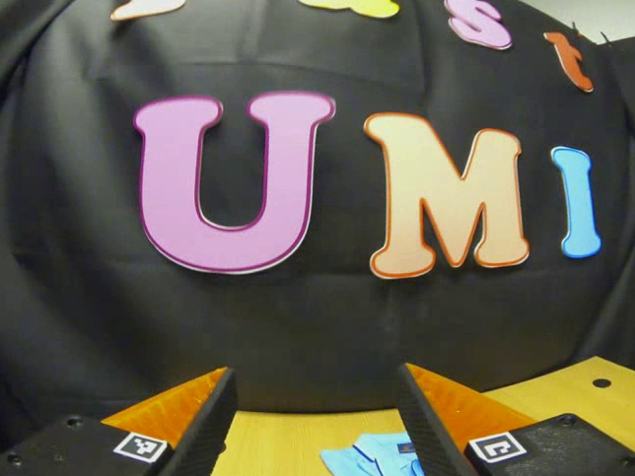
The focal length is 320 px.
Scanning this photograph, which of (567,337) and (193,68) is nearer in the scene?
(193,68)

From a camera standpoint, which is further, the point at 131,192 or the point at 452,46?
the point at 452,46

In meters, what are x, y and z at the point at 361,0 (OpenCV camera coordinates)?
(0.092, -0.575, 0.484)

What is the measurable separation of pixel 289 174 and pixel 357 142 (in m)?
0.125

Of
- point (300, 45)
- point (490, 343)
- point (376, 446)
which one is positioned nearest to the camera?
point (376, 446)

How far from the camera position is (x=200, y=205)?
45.6cm

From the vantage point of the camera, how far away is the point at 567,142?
0.525 meters

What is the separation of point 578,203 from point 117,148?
0.934 meters

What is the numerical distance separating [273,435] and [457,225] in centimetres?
51.6

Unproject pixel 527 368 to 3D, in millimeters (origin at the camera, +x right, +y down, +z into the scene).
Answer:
(471, 336, 539)

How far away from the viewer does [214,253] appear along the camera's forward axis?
46.0 cm

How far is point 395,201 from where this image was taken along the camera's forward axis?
48.3 cm

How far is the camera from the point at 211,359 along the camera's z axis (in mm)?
478

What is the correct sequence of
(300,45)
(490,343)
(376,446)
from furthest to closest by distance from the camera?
(490,343), (300,45), (376,446)

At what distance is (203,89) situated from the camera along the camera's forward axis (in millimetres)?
445

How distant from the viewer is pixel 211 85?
17.55 inches

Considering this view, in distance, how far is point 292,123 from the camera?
0.460 m

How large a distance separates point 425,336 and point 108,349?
0.574 meters

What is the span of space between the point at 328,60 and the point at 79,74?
1.631 feet

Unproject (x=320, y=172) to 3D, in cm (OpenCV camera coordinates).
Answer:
(0.5, -11.3, 47.2)

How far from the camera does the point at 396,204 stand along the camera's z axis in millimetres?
483

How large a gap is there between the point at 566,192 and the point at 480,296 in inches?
13.38
